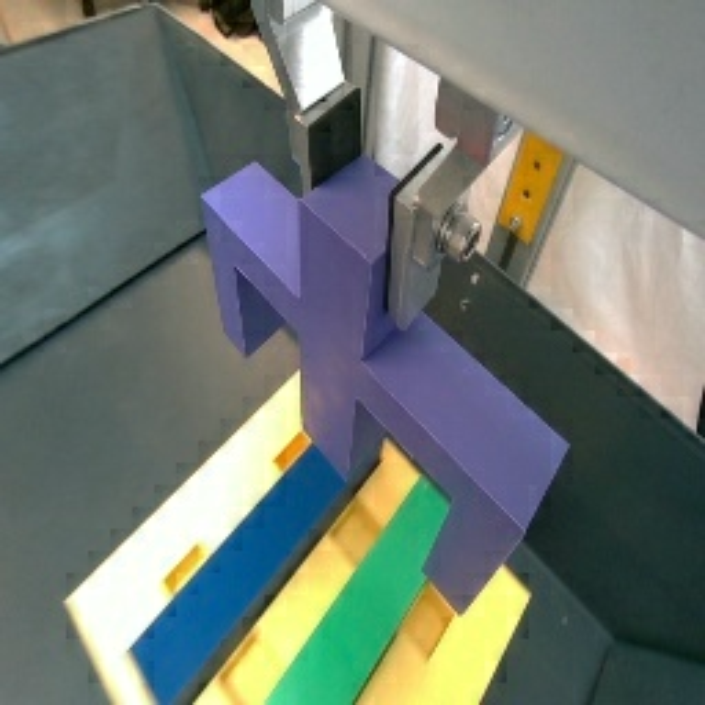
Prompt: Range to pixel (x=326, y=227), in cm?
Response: 13.0 centimeters.

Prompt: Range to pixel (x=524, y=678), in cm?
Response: 33.5 centimeters.

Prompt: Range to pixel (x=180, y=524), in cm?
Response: 31.6 centimeters.

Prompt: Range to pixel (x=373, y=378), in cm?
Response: 14.6 centimeters.

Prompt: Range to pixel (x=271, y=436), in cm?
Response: 35.8 centimeters.

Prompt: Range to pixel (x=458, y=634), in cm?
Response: 29.5 centimeters.

